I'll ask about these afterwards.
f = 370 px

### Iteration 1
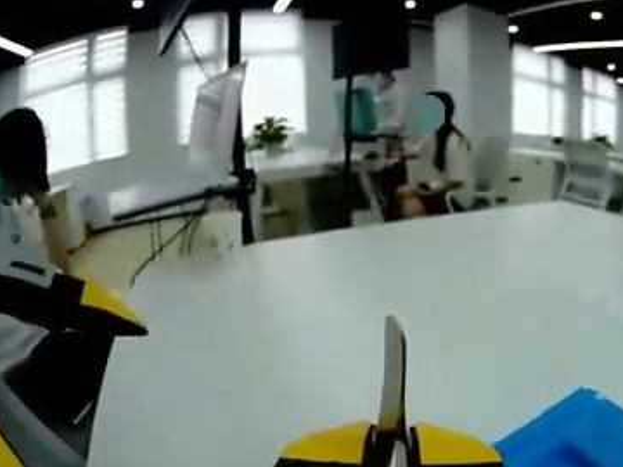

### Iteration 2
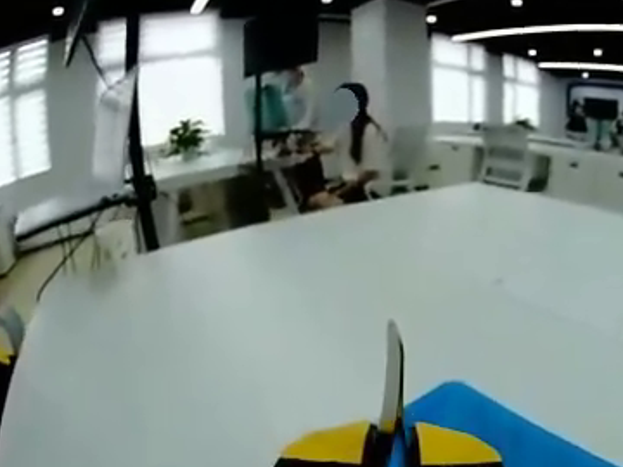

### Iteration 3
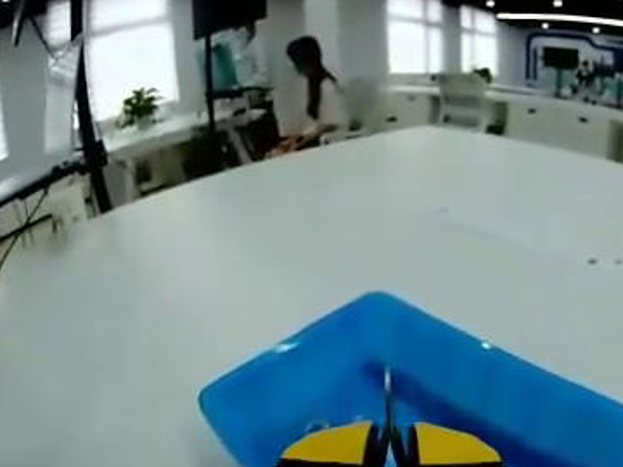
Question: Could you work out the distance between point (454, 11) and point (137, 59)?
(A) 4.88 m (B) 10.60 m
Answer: A

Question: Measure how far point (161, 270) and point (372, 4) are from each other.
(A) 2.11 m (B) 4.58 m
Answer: B

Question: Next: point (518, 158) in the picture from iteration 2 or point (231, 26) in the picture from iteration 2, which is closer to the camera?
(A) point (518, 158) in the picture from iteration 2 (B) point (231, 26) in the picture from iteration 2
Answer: A

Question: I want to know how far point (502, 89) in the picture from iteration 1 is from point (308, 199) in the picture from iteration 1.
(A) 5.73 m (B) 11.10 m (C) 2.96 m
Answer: C

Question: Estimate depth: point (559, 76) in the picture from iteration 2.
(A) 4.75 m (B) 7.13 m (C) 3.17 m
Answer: A

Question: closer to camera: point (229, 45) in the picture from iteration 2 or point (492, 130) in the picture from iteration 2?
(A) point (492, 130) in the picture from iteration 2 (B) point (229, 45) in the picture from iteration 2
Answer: A

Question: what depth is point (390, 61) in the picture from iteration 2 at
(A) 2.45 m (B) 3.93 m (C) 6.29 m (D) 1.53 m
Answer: B

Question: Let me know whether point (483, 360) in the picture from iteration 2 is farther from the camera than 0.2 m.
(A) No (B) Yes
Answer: B

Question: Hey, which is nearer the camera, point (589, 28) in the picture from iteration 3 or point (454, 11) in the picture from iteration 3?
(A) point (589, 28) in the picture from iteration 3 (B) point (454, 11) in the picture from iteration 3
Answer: A

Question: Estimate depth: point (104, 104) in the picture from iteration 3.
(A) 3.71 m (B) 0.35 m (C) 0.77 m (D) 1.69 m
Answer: A

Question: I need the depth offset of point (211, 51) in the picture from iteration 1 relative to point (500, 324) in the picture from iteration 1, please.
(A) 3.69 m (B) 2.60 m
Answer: A

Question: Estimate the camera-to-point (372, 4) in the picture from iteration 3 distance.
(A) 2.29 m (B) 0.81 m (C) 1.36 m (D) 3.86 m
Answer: D

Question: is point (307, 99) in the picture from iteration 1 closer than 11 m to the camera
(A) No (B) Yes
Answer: B

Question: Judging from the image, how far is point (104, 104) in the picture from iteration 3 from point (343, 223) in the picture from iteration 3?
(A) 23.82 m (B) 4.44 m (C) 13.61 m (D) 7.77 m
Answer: B

